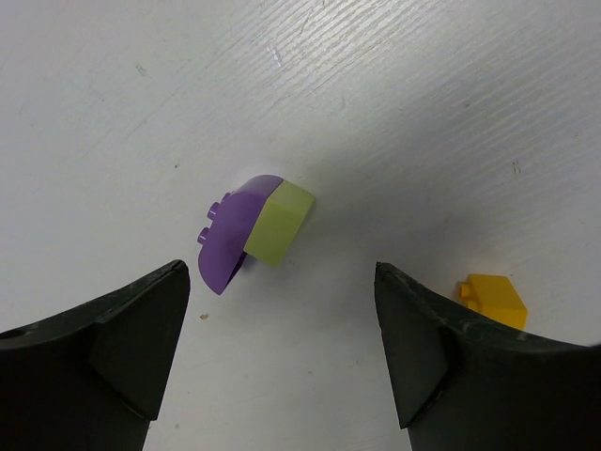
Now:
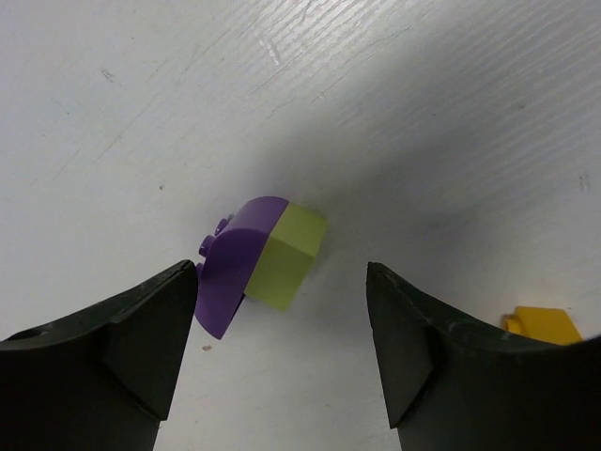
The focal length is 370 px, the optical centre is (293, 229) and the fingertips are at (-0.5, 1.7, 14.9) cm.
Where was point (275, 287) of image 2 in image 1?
[269, 246]
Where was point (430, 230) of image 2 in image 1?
[398, 205]
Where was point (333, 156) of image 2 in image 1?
[321, 142]
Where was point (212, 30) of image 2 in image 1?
[230, 37]
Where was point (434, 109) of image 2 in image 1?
[400, 106]
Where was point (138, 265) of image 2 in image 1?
[149, 237]
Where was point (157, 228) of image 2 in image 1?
[169, 203]
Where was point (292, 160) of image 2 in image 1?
[287, 144]
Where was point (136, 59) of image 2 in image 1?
[166, 58]
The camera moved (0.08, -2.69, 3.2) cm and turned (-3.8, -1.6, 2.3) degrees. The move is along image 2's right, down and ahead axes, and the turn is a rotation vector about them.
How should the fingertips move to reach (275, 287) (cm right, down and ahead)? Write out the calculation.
Match in image 1: (269, 246)
Lens distortion: small
Without the rotation = (269, 246) rotated by (3.8, 1.6, -2.3) degrees = (280, 222)
Disparity in y = 222 - 287 = -65 px
Pixels from centre = 222 - 229 = -7 px
Depth = (focal length · move down - pixels from centre · move ahead) / disparity = (370 · (-2.69) - (-7) · 3.2) / (-65) = (-995.3 - (-22.4)) / (-65) = -972.9 / (-65) = 15.0 cm
Right of the camera = (x - centre x) · depth / focal length = (275 - 293) · 15.0 / 370 = -0.7 cm
Down from the camera = (y - centre y) · depth / focal length = (287 - 229) · 15.0 / 370 = 2.4 cm
Offset = (right, down, depth) - fingertips = (-0.7, 2.4, 15.0) - (-0.5, 1.7, 14.9) = (-0.2, 0.7, 0.1) cm
Between the fingers? yes
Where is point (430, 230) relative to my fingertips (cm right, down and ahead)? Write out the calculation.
Match in image 1: (398, 205)
Lens distortion: small
Without the rotation = (398, 205) rotated by (3.8, 1.6, -2.3) degrees = (408, 175)
Disparity in y = 175 - 230 = -55 px
Pixels from centre = 175 - 229 = -54 px
Depth = (focal length · move down - pixels from centre · move ahead) / disparity = (370 · (-2.69) - (-54) · 3.2) / (-55) = (-995.3 - (-172.8)) / (-55) = -822.5 / (-55) = 15.0 cm
Right of the camera = (x - centre x) · depth / focal length = (430 - 293) · 15.0 / 370 = 5.6 cm
Down from the camera = (y - centre y) · depth / focal length = (230 - 229) · 15.0 / 370 = 0.0 cm
Offset = (right, down, depth) - fingertips = (5.6, 0.0, 15.0) - (-0.5, 1.7, 14.9) = (6.1, -1.7, 0.1) cm
Between the fingers? no
